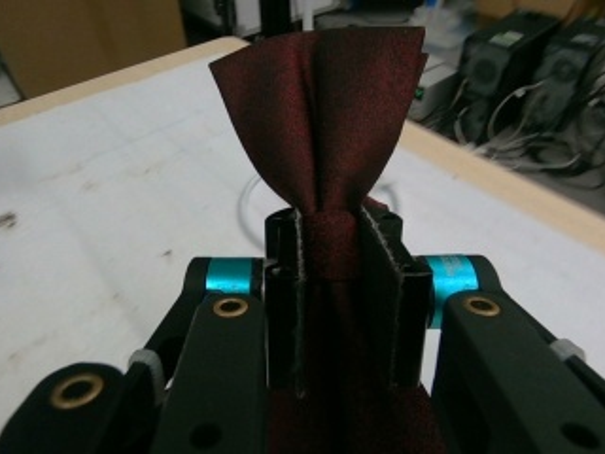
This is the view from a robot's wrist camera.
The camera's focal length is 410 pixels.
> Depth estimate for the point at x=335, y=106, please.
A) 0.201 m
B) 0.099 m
B
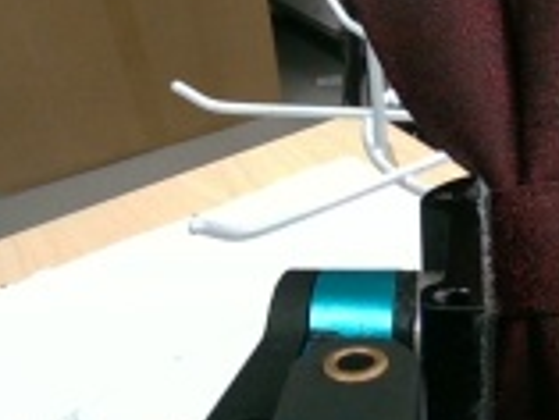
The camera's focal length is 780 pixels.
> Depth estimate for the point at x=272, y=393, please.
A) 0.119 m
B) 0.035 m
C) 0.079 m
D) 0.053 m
C
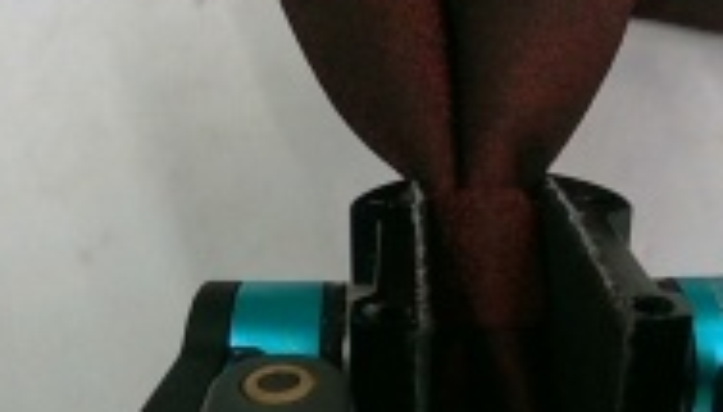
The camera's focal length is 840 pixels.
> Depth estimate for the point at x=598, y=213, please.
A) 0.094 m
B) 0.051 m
A
